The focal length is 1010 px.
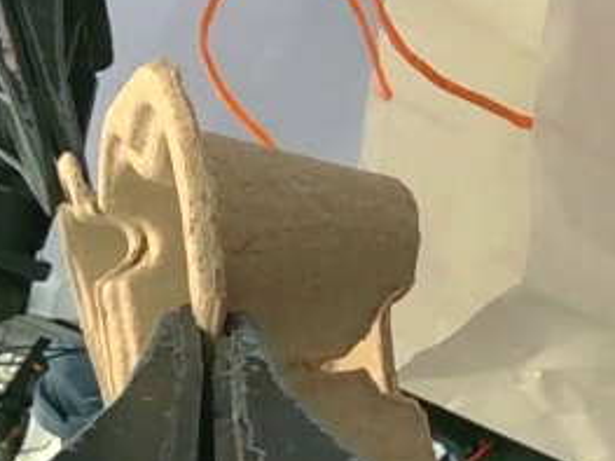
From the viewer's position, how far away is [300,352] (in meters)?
0.18

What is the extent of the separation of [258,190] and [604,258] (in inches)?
7.09

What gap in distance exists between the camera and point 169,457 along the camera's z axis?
9.0 centimetres

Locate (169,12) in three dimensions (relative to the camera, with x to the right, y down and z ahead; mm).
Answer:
(-122, -191, 881)

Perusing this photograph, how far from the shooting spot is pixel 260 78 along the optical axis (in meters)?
0.92

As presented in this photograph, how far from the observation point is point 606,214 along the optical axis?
12.86 inches

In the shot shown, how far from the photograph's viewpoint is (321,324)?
0.18m

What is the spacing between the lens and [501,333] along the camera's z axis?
0.32 metres

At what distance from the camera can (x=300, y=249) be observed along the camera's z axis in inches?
6.80

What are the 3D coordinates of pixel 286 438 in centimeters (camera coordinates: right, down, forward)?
(-0.2, 1.9, 9.5)

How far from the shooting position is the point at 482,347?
12.85 inches

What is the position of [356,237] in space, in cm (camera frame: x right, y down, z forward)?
(0.8, 0.1, 18.2)

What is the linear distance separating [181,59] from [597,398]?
62.9 centimetres

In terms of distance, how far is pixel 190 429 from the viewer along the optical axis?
0.10m

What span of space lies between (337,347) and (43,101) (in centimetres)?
14.1

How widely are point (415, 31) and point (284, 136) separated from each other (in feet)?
1.62
